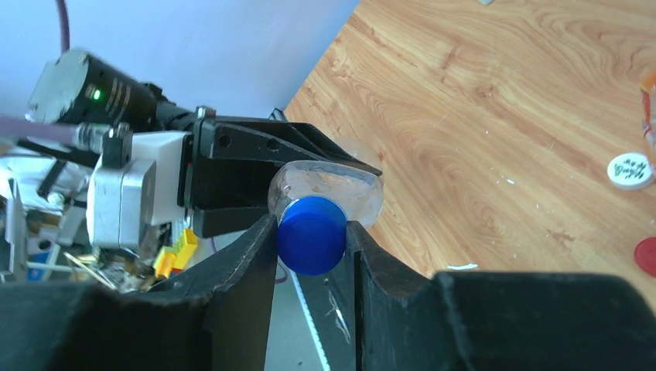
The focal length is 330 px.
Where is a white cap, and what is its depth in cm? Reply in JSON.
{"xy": [630, 166], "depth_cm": 27.5}
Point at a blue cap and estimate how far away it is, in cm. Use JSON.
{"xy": [312, 223], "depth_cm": 13.5}
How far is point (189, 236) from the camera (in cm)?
93.2
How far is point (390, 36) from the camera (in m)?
0.58
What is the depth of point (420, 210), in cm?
42.8
